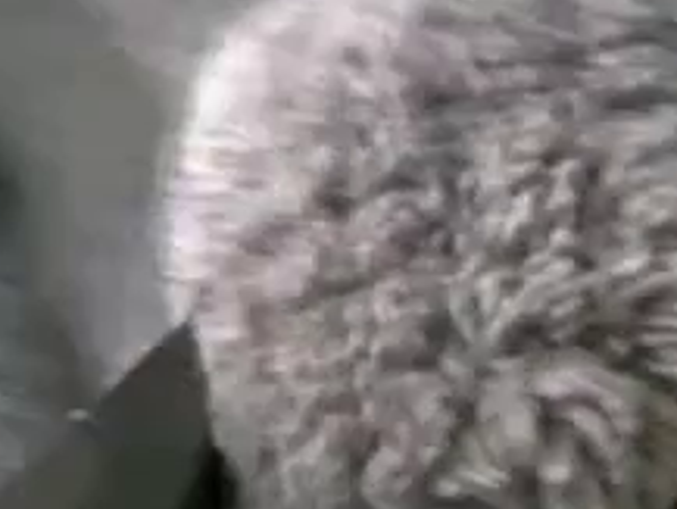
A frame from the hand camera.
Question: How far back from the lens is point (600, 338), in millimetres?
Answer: 75 mm

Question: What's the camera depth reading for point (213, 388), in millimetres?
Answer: 76 mm

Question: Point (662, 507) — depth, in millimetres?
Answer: 65 mm

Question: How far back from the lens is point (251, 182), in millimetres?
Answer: 82 mm

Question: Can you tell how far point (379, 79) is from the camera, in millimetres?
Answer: 83 mm

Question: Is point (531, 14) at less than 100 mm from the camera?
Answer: Yes

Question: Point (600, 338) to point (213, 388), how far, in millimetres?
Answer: 29 mm

